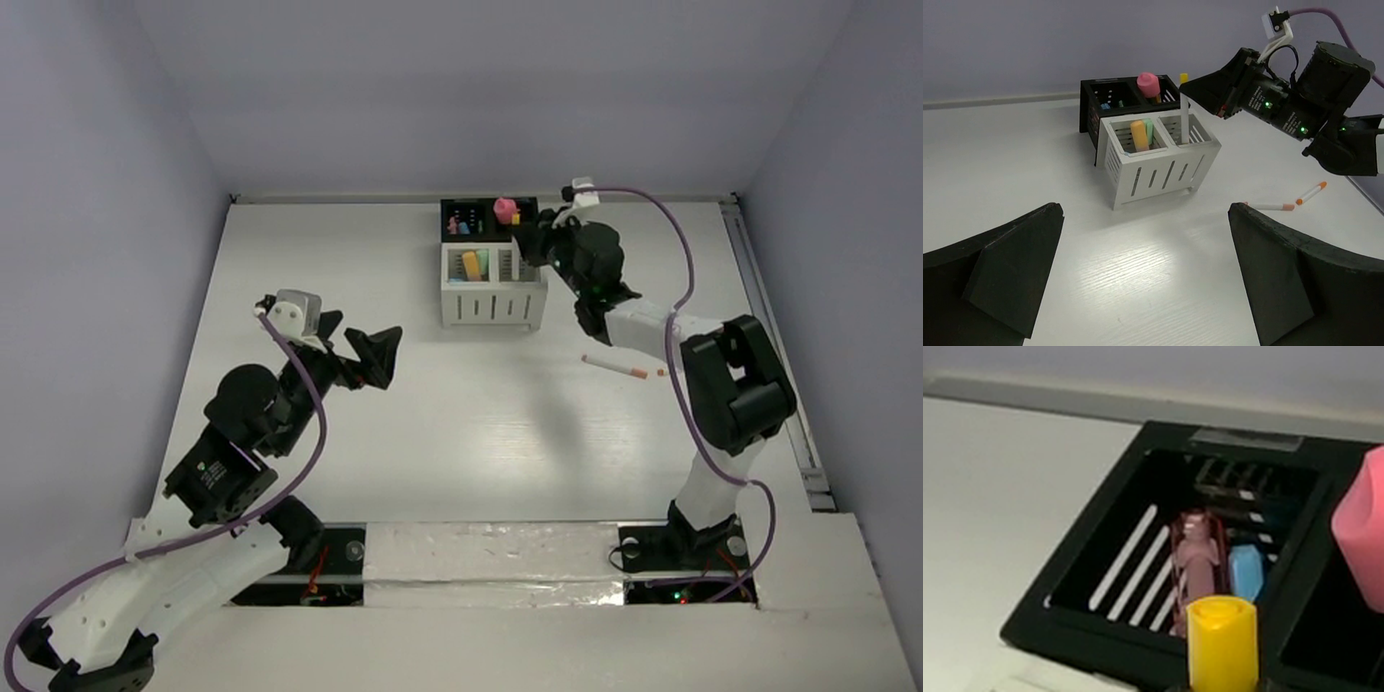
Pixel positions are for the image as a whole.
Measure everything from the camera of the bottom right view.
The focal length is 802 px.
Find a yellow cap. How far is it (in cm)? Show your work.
Location: (1222, 688)
Opposite edges: (1191, 685), (1257, 685)
Apparent size = 1257 − 1191 = 66 px
Real size ≈ 1.1 cm
Distance from the camera = focal length × real size ÷ apparent size = 802 × 1.1 ÷ 66 = 13.4 cm
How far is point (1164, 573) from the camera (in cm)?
32.7
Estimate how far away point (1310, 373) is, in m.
0.493
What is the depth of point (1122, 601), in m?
0.323
